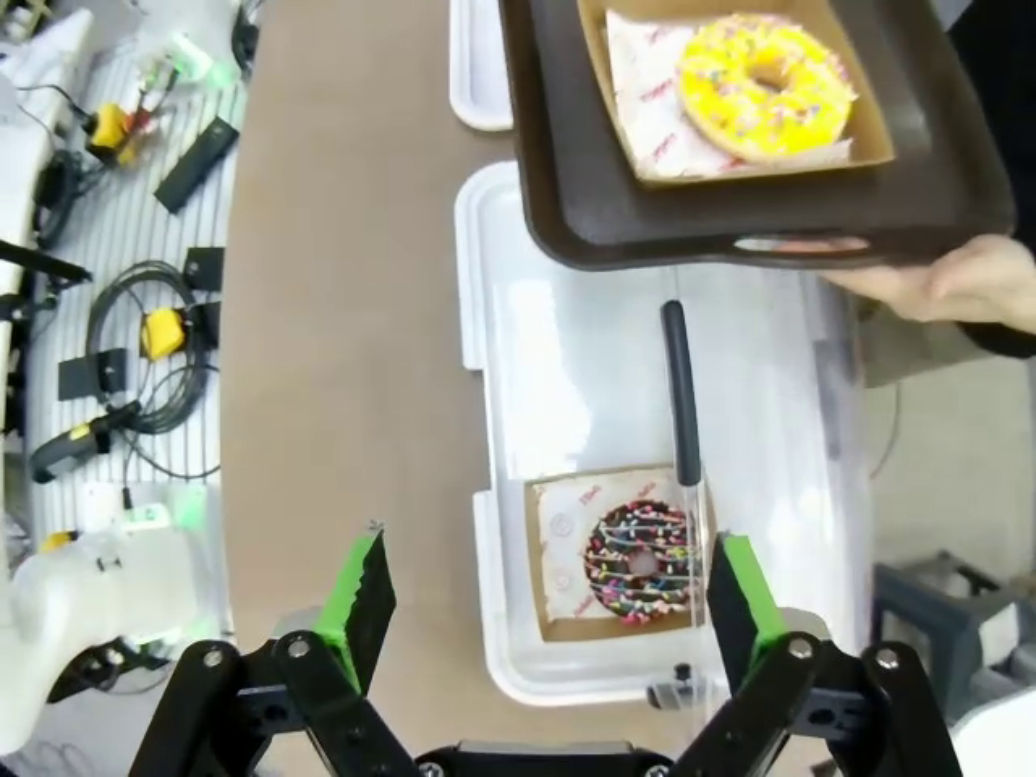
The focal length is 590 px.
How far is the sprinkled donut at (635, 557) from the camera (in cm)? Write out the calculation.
Actual span: about 7.8 cm
Edges: (584, 566), (688, 558)
Span in pixels = sqrt((688 - 584)^2 + (566 - 558)^2) = 104 px
Distance = focal length * actual span / span in pixels = 590 * 7.8 / 104 = 44.2 cm
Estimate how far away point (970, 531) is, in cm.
93.7
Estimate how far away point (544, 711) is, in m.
0.46
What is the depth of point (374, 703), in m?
0.47
